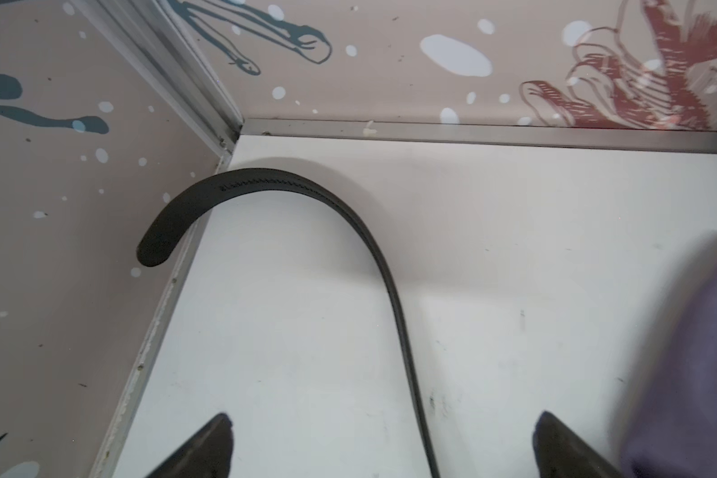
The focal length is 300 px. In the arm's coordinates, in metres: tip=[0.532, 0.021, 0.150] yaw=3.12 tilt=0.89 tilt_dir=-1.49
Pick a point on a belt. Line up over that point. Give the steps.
Belt: pixel (391, 290)
Going straight down, the gripper lands at: (405, 410)
Gap right in the picture ≈ -0.008 m
Gap up in the picture ≈ 0.081 m
Picture right, in the arm's axes = (cos(yaw), sin(yaw)) = (cos(3.12), sin(3.12)) = (-1.000, 0.022)
Picture up, in the arm's axes = (-sin(yaw), cos(yaw)) = (-0.022, -1.000)
Move = gap right × picture right + gap up × picture up = -0.008 × (-1.000, 0.022) + 0.081 × (-0.022, -1.000) = (0.006, -0.081) m
Target = tip + move = (0.532, 0.021) + (0.006, -0.081) = (0.538, -0.060) m
Length of the move = √(0.006² + (-0.081)²) = 0.081 m
Lined up already (within 0.02 m)? 0.081 ≥ 0.02, so no
